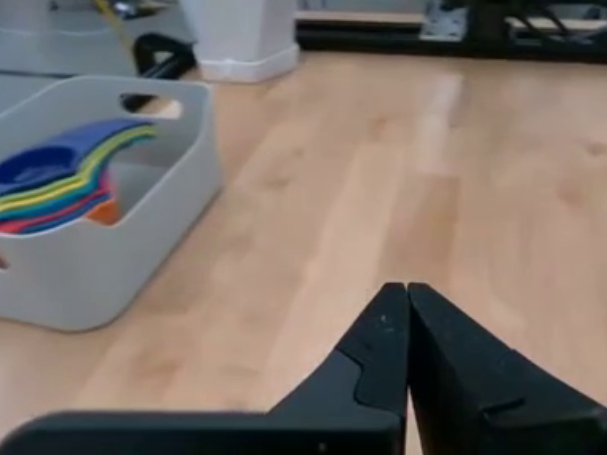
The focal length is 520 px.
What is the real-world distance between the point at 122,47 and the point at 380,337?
11.803 feet

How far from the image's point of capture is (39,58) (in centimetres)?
327.1

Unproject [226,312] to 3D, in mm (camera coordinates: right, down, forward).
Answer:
(-46, 52, 323)

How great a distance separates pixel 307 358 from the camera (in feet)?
0.944

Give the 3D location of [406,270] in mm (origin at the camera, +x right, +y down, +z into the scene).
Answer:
(68, 28, 335)

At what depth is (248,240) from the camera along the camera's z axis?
0.378 meters

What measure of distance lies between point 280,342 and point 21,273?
0.141m

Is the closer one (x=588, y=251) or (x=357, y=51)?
(x=588, y=251)

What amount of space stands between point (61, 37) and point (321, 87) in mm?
3545

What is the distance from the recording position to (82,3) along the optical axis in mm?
4154

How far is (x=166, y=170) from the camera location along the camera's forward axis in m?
0.434

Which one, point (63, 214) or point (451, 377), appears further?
point (63, 214)

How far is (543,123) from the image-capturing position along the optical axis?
1.566 ft

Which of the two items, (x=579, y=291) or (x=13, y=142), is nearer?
(x=579, y=291)

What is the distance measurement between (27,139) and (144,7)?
386.5 cm

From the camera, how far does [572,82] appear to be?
544mm

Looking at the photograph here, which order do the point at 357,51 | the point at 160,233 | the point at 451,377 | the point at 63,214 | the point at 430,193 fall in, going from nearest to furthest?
the point at 451,377, the point at 63,214, the point at 160,233, the point at 430,193, the point at 357,51

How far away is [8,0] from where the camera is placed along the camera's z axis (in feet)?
14.361

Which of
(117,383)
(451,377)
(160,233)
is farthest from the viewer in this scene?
(160,233)

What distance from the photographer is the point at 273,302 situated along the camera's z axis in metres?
0.325

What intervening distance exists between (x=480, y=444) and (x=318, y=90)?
0.547 meters

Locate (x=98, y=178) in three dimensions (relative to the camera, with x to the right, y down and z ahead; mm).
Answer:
(-125, -31, 333)

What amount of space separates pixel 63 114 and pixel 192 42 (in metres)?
0.251
